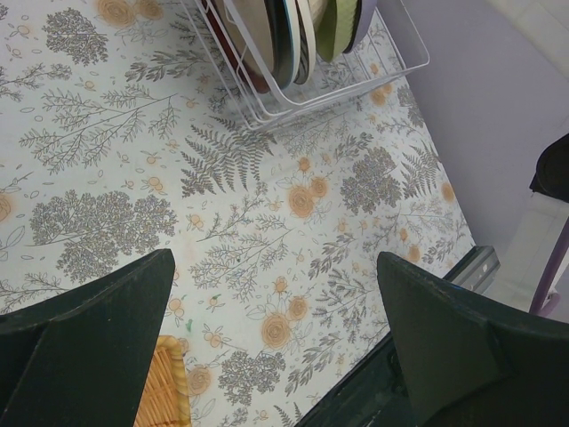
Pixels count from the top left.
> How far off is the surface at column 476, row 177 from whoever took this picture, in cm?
Around 68.9 cm
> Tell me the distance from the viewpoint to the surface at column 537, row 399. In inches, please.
Around 2.4 in
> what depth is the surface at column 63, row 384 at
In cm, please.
Around 7.4 cm
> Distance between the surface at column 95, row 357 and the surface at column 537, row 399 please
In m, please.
Around 0.096 m
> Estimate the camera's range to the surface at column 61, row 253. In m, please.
Around 0.317 m
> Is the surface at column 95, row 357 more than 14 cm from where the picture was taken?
No
